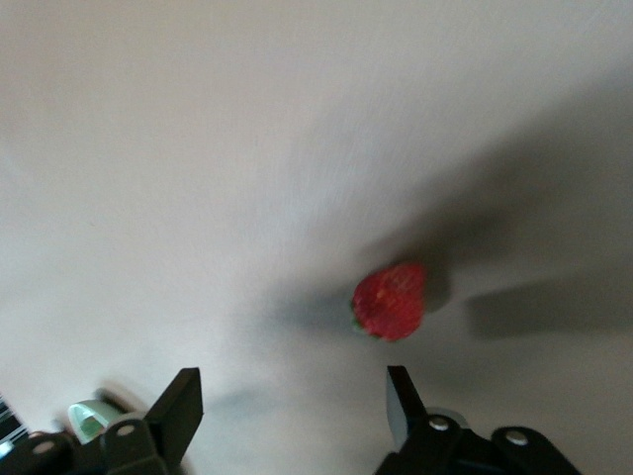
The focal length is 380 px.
is the spot at pixel 401,288 closer than 20cm to the camera
True or false? -> true
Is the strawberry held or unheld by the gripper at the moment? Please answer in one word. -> Unheld
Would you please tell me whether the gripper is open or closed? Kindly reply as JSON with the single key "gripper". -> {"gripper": "open"}
is the spot at pixel 366,137 nearer to camera compared to the spot at pixel 11,237
True or false? -> true
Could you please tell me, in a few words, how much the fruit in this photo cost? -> Sorry, the photo can't show that.
Tell me which of the berry at 391,301 and the spot at pixel 285,332 sits nearer to the lens. -> Pretty sure it's the berry at 391,301.
